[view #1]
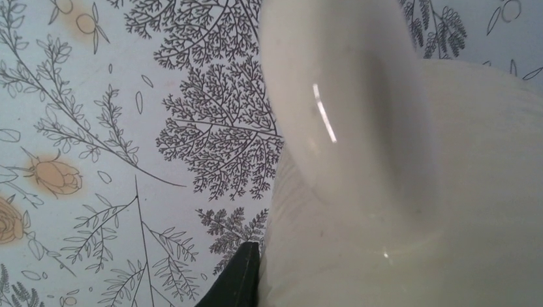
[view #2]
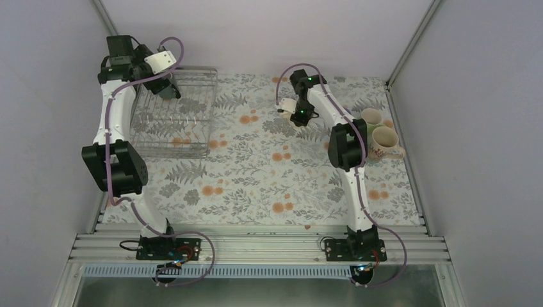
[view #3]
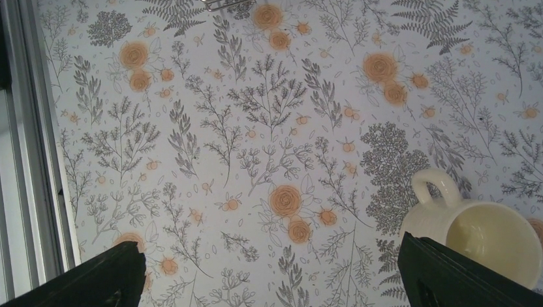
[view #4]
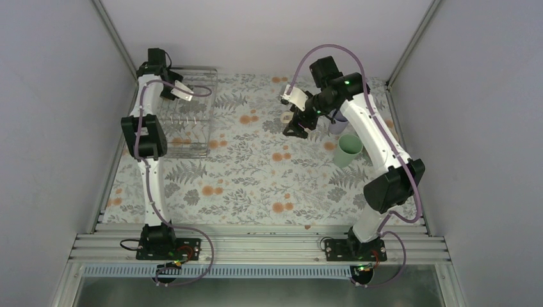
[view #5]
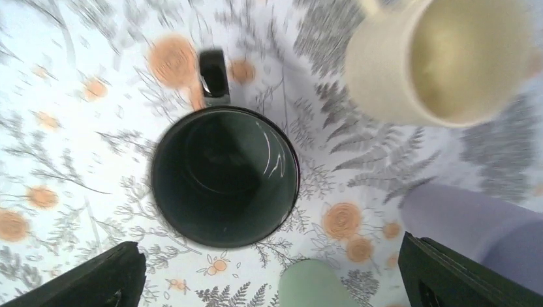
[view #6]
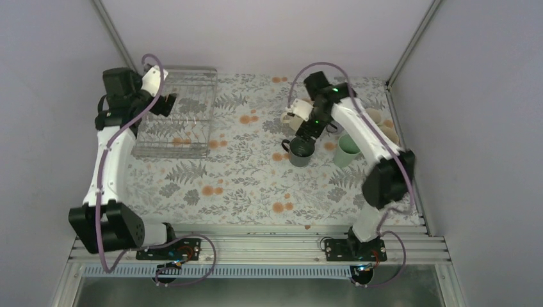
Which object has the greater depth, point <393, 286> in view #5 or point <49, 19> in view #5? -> Point <393, 286> in view #5.
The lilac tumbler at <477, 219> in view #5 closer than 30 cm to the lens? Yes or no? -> Yes.
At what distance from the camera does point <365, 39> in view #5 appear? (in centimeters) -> About 22 cm.
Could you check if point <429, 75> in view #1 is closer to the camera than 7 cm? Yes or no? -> No.
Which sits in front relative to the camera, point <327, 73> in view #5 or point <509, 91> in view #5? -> Point <509, 91> in view #5.
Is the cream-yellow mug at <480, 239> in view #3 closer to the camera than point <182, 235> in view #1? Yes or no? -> No.
